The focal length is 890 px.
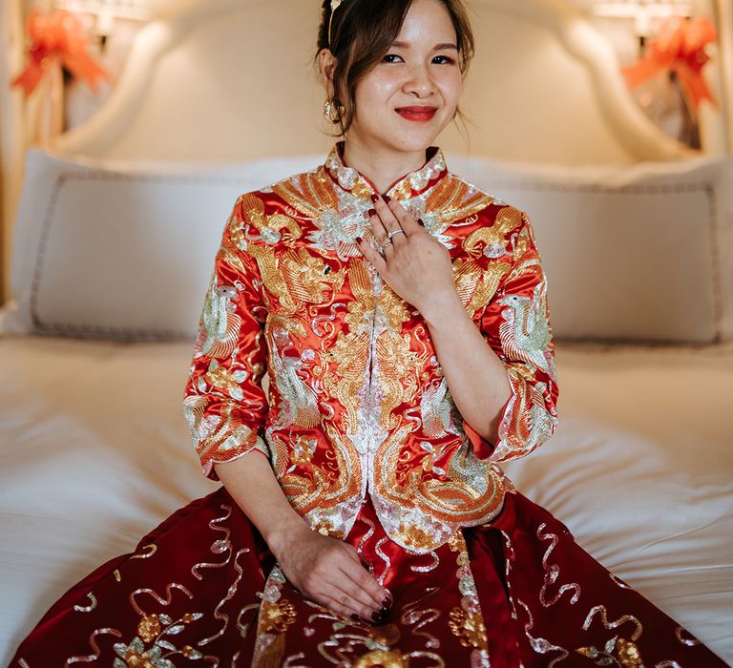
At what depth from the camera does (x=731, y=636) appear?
1084mm

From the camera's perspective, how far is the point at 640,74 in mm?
2770

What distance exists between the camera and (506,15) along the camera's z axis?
2797mm

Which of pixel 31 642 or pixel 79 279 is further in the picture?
pixel 79 279

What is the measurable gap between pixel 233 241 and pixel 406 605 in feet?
1.73

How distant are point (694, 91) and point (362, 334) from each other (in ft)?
6.67

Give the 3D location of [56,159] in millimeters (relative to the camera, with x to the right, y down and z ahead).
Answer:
(-876, -492, 2527)

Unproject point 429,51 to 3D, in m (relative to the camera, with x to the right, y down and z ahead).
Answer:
(0.08, -0.37, 1.17)

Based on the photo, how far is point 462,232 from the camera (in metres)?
1.20

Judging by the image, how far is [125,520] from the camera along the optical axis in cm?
142

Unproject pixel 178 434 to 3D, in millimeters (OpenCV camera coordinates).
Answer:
(-373, 199, 1768)

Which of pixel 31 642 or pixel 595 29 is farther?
pixel 595 29

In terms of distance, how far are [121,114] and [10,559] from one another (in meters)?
1.92

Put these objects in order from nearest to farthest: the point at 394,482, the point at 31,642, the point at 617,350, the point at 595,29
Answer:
1. the point at 31,642
2. the point at 394,482
3. the point at 617,350
4. the point at 595,29

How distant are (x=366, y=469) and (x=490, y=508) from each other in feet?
0.55

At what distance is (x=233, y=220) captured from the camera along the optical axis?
4.04ft

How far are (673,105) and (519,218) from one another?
6.10 ft

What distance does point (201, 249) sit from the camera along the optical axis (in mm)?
2393

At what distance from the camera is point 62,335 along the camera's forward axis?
2.44 metres

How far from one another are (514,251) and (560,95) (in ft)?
5.89

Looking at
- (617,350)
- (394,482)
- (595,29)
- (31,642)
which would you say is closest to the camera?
(31,642)

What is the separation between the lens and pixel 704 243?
233 centimetres

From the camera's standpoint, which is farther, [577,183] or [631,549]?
[577,183]
